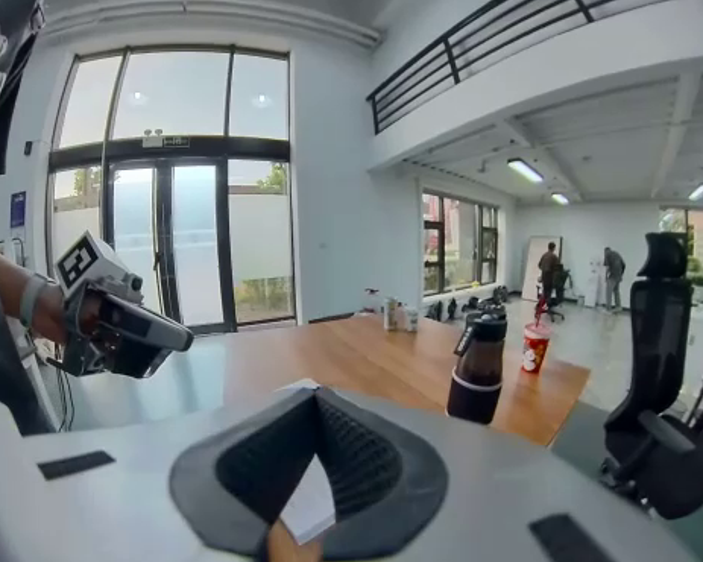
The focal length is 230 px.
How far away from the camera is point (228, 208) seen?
2735 millimetres

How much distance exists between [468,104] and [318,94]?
7.368 feet

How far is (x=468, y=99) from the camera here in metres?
1.848

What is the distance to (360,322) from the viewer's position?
3.909ft

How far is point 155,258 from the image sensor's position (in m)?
2.318

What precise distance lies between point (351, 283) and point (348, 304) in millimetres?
329

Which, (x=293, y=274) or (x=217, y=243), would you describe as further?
(x=293, y=274)

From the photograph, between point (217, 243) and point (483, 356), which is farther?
point (217, 243)

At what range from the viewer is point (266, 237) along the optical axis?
3.097m

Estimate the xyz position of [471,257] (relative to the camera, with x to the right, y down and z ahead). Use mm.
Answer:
(3004, -571, 5513)

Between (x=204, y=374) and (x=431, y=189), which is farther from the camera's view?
(x=431, y=189)

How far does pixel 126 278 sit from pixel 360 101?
430.8 cm

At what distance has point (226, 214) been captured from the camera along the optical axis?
273.7 centimetres

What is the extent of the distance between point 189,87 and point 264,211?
2.237m

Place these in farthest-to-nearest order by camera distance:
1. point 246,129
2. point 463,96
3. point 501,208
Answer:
point 501,208, point 246,129, point 463,96

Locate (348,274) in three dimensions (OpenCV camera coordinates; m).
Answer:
(-0.042, -0.104, 3.454)

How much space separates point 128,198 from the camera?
2026 mm

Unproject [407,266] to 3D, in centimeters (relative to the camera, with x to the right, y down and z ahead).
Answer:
(99.6, -25.3, 405.2)

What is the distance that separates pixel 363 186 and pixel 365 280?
4.845ft

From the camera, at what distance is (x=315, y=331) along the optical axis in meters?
1.054

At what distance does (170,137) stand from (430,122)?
3.290 meters

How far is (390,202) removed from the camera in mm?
3756

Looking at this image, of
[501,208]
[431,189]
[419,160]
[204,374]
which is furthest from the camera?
[501,208]
